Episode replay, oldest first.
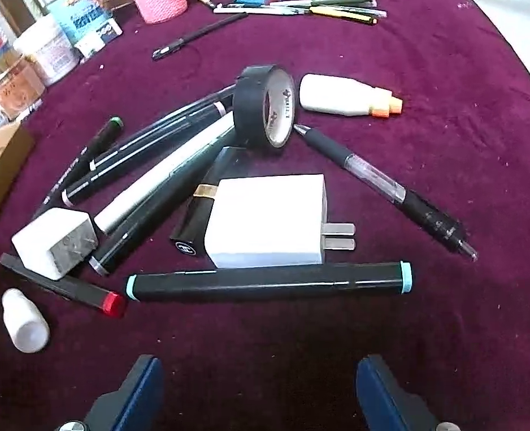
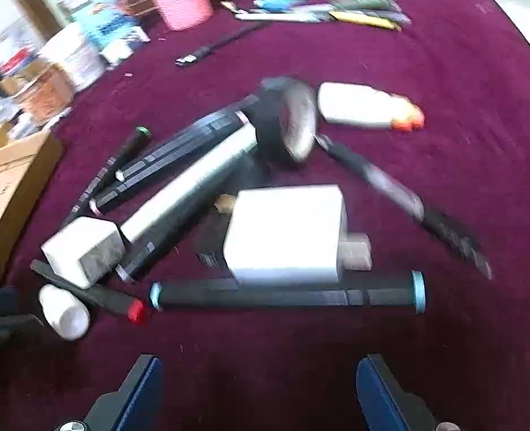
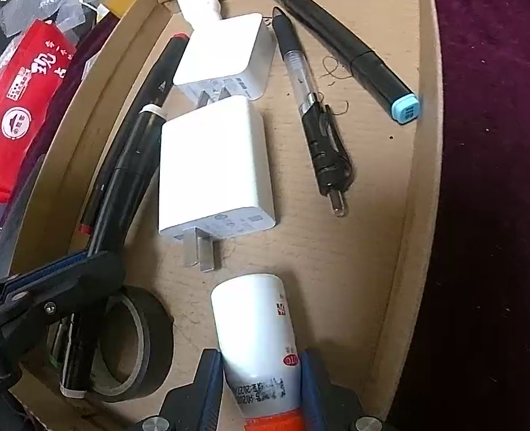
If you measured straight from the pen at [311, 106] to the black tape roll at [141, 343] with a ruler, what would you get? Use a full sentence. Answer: The estimated distance from the black tape roll at [141, 343] to the pen at [311, 106] is 12.9 cm.
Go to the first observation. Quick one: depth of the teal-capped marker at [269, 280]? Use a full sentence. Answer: The range from the camera to the teal-capped marker at [269, 280] is 16.0 cm.
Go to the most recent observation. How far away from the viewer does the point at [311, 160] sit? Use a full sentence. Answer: Along the camera's viewing axis, the point at [311, 160] is 15.4 cm out.
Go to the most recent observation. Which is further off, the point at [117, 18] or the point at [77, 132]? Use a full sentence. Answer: Given the point at [117, 18] and the point at [77, 132], the farther one from the lens is the point at [117, 18].
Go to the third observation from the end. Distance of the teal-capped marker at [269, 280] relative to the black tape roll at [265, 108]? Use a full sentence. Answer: The straight-line distance between the black tape roll at [265, 108] and the teal-capped marker at [269, 280] is 10.3 cm.
